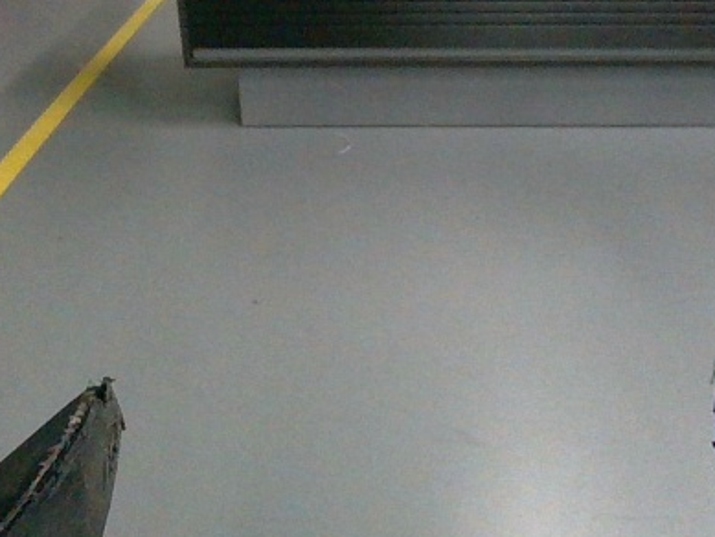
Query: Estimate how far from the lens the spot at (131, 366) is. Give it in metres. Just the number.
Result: 0.93
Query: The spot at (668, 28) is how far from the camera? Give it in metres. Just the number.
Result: 1.36
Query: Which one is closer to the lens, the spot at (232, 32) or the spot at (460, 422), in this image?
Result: spot at (460, 422)
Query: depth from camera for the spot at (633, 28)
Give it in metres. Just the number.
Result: 1.36
